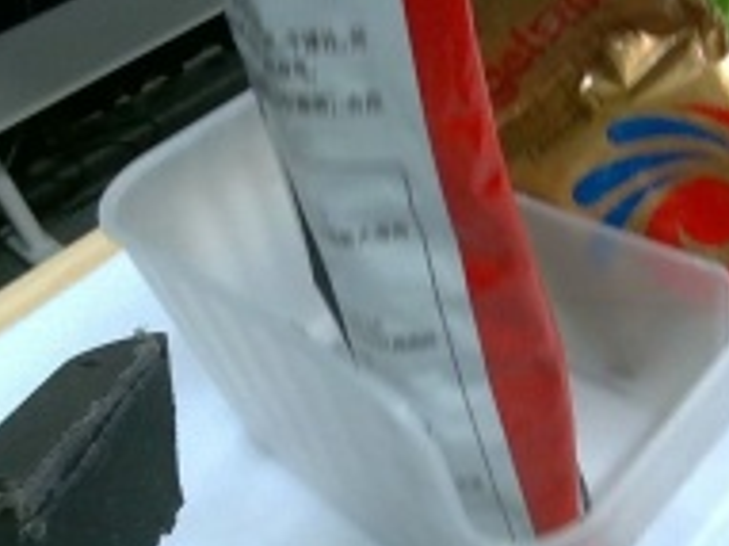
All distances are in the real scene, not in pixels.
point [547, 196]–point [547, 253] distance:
0.6 inches
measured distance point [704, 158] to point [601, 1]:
1.9 inches
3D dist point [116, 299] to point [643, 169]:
8.6 inches
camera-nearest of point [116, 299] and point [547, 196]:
point [547, 196]
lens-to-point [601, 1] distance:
8.5 inches
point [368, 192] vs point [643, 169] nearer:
point [368, 192]
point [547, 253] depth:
9.0 inches
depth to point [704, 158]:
8.1 inches
